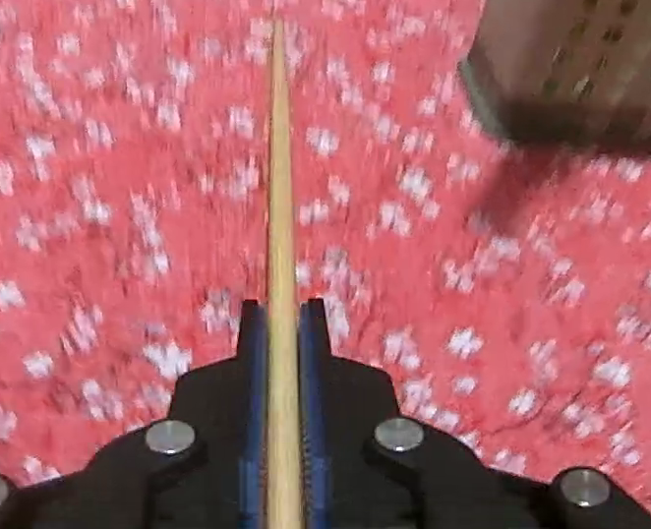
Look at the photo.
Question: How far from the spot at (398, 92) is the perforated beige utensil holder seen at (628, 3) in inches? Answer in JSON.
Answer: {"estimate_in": 4.2}

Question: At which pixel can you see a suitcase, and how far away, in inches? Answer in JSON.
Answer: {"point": null, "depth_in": null}

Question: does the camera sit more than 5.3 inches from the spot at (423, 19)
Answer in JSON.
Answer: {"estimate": true}

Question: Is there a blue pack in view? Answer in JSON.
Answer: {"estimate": false}

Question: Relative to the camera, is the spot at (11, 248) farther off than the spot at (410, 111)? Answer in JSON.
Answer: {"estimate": false}

